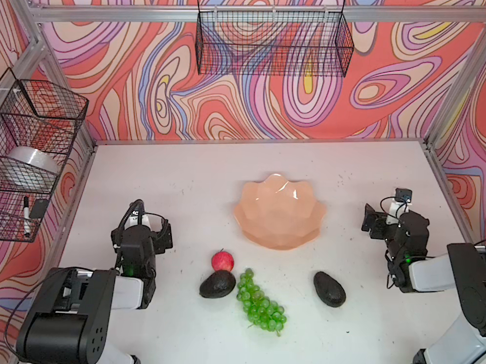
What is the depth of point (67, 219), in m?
1.087
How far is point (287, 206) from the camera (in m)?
1.053
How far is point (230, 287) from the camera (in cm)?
87.2
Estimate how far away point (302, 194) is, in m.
1.058
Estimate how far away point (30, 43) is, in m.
0.936
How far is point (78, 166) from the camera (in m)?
1.212
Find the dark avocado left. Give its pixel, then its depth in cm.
(218, 284), 85.4 cm
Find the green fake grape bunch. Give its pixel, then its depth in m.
(268, 314), 0.822 m
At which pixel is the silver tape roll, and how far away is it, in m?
(47, 162), 0.753 m
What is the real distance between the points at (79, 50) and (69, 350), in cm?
83.6
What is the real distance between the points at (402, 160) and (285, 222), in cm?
48.5
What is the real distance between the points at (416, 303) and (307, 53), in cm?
73.3
